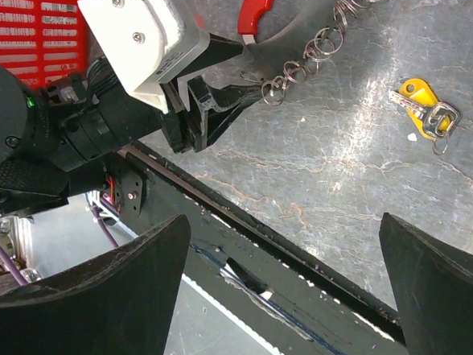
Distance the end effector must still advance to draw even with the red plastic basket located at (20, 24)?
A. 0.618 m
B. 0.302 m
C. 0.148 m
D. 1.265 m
B

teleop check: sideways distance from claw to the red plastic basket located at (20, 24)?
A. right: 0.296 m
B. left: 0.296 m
B

